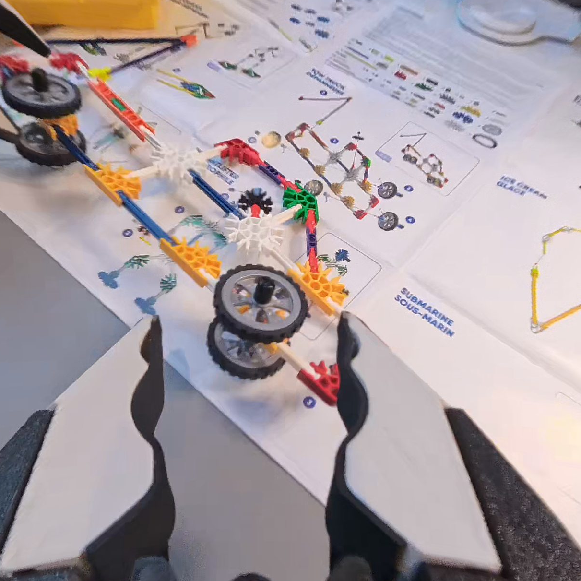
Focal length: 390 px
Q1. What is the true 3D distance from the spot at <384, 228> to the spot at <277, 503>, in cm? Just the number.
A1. 19.5

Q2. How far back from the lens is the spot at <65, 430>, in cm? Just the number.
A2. 7.6

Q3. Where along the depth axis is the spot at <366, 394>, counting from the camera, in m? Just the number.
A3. 0.093

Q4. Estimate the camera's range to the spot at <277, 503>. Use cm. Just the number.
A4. 17.2

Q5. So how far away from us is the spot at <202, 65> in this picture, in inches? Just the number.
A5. 14.5

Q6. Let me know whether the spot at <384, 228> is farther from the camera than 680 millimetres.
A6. no

